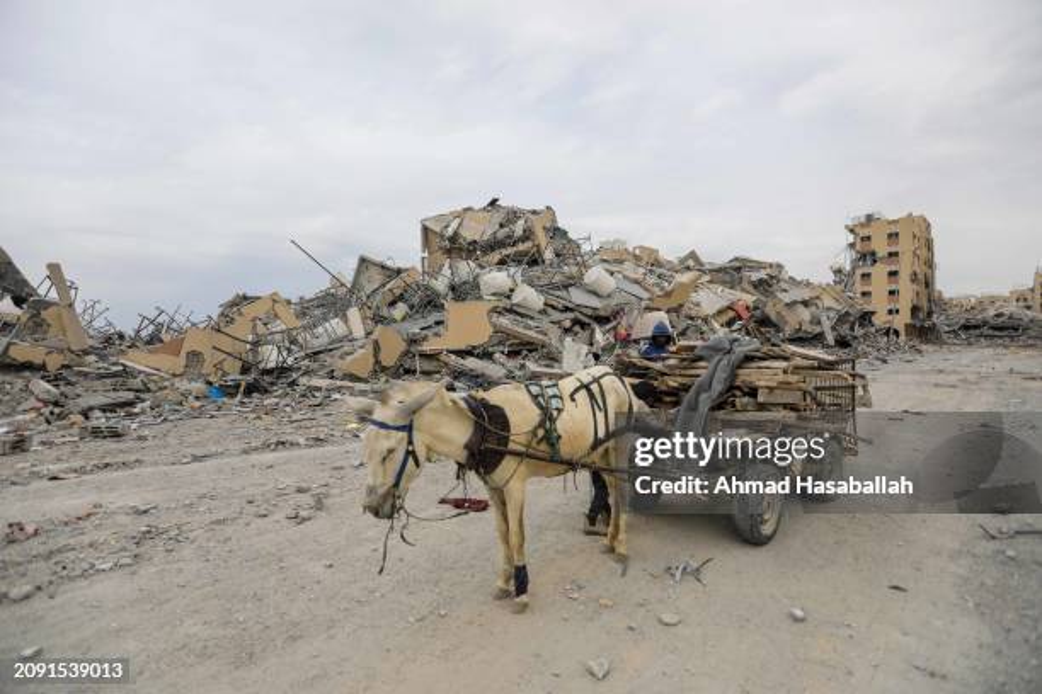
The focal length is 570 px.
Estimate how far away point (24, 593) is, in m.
4.668
